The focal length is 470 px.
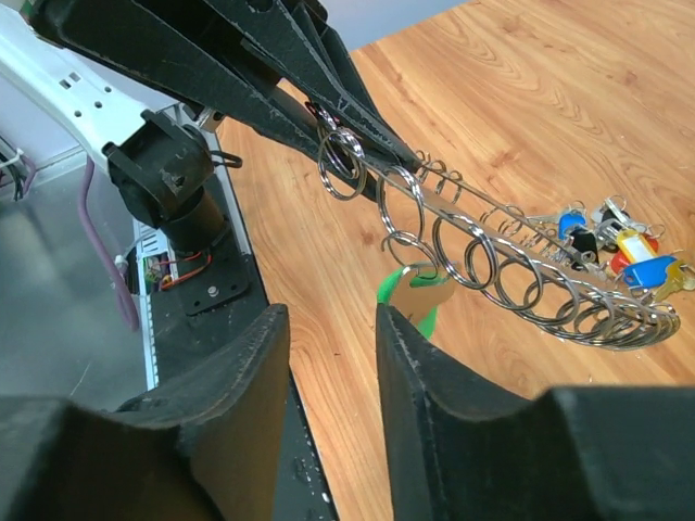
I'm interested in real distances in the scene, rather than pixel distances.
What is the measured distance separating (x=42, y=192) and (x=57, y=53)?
33.9 centimetres

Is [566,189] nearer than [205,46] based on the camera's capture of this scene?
No

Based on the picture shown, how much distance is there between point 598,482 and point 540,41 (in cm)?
68.2

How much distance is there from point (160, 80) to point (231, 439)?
0.412 ft

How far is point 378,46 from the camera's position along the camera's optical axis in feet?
2.236

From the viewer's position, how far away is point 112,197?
24.05 inches

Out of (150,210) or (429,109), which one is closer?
(150,210)

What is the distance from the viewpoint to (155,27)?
141 millimetres

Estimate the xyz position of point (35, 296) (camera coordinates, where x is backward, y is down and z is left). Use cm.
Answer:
(-53.0, 4.2, 36.4)

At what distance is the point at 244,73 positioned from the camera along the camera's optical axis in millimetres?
175

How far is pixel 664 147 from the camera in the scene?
458mm

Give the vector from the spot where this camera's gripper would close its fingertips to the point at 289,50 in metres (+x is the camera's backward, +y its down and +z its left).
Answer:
(-0.005, -0.087, 0.009)

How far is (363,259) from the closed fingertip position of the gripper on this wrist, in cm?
31.3

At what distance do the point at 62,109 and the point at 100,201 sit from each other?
250mm

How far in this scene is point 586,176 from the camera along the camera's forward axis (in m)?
0.458

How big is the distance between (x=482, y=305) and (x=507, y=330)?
3.0 centimetres

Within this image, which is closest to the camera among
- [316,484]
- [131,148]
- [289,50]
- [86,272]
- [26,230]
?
[289,50]

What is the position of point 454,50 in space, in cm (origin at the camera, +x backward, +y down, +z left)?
(-63.3, -28.6, -14.5)

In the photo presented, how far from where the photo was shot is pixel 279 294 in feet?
1.508

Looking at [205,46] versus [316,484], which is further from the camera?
[316,484]

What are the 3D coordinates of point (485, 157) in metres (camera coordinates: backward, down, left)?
(-0.503, -0.110, -0.148)

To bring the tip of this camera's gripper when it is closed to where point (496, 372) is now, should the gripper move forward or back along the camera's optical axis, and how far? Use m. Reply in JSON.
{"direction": "forward", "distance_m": 0.218}

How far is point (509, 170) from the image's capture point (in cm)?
48.5

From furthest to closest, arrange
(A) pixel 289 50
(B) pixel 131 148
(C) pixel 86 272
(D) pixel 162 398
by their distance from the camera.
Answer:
(C) pixel 86 272
(B) pixel 131 148
(A) pixel 289 50
(D) pixel 162 398

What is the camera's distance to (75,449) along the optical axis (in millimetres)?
35

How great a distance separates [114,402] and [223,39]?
37.2 cm

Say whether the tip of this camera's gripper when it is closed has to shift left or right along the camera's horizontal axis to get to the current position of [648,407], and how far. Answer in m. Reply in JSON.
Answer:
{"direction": "right", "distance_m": 0.031}
